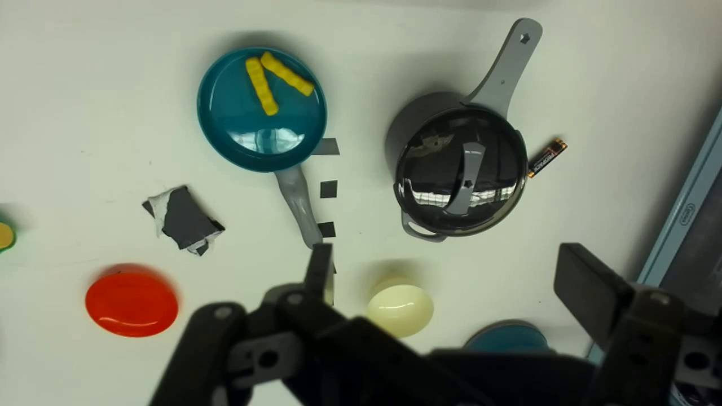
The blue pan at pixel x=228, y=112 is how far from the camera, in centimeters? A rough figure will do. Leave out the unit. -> 39
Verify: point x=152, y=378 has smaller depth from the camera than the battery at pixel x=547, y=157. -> No.
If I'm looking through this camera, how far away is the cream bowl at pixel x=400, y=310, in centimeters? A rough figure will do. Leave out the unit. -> 52
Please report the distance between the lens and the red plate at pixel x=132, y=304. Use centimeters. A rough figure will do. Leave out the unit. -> 48
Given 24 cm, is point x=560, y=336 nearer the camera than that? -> No.
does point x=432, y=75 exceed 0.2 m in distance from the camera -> Yes.
